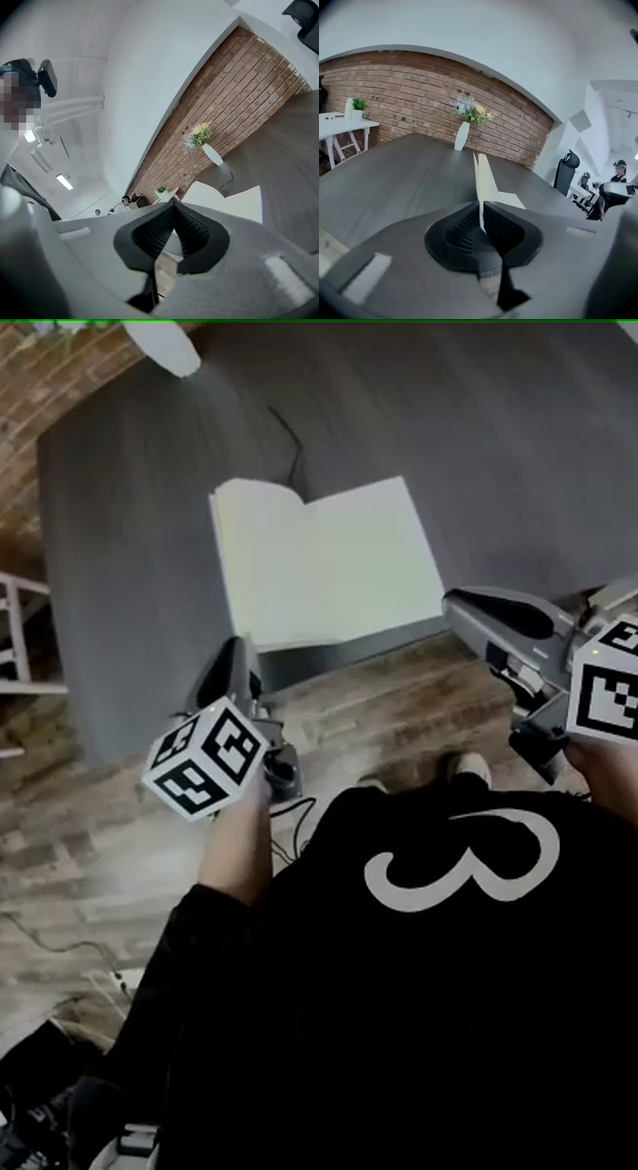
(1) Of the two, the notebook at pixel (x=236, y=202) and the spot at pixel (x=241, y=95), which one is farther back?
Solution: spot at pixel (x=241, y=95)
(2) Tell me the distance from the viewpoint to the spot at pixel (x=238, y=157). In inches, please.
Solution: 18.0
(3) Need depth of the spot at pixel (x=214, y=121) from the camera. In inches, please.
Solution: 25.9
(4) What's the distance between the spot at pixel (x=238, y=157) and the spot at pixel (x=242, y=100) in inches?
Solution: 17.1
(5) What distance separates the spot at pixel (x=214, y=121) from the notebook at pixel (x=236, y=202) in inches?
Solution: 25.8
(6) What distance is the spot at pixel (x=92, y=157) from the camera at in inches?
Solution: 116.8
(7) Not the pixel distance, the real one: how far is the spot at pixel (x=227, y=177) from the spot at pixel (x=92, y=157) in inches?
Solution: 145.0
(8) What's the distance from my viewpoint to the spot at pixel (x=221, y=112) in inches?
Solution: 23.2
